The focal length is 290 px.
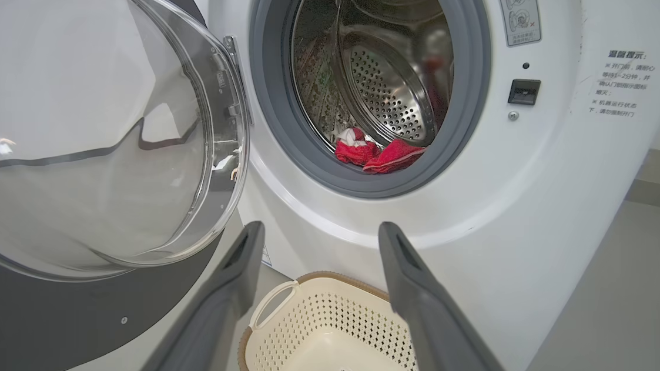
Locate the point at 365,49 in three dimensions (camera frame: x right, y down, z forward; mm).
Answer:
(83, -321, 679)

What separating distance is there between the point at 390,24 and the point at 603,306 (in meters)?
0.695

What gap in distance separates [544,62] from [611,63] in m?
0.046

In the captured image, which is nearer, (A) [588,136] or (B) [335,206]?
(A) [588,136]

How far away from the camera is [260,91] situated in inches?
17.79

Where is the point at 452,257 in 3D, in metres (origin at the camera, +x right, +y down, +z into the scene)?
(0.152, 0.090, 0.369)

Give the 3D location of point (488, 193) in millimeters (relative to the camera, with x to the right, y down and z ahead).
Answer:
(171, 9, 322)

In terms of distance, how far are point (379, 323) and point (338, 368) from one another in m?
0.113

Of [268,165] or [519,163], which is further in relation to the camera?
[268,165]

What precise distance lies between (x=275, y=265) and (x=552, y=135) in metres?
0.577

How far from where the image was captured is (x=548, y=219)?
0.285 metres

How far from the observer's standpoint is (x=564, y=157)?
9.95 inches

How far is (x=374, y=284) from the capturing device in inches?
19.09

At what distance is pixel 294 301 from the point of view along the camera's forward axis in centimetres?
50.5

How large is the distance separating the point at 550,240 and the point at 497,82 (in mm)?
164

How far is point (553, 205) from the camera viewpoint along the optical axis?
276 millimetres

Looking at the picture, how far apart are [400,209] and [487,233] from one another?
0.112 metres

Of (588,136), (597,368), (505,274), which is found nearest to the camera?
(588,136)

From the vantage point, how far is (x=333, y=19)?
61.6 centimetres

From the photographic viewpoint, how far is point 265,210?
0.580 m

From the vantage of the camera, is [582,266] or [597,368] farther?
[597,368]

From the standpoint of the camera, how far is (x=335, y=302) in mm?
535

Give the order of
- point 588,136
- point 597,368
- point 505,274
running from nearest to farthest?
point 588,136
point 505,274
point 597,368
